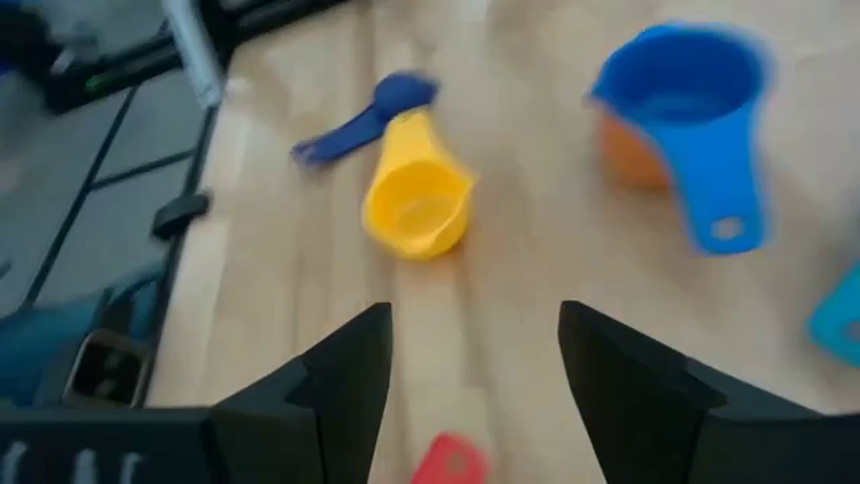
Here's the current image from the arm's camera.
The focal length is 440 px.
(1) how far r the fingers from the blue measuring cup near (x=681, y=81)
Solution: The blue measuring cup near (x=681, y=81) is 9in away.
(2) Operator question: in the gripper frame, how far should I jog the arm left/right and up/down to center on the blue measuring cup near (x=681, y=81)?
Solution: It's 5in right and 2in up.
